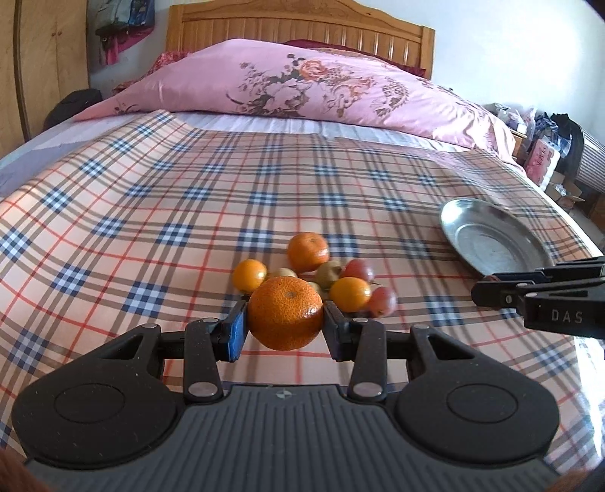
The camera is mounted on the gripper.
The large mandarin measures 1.5 in across.
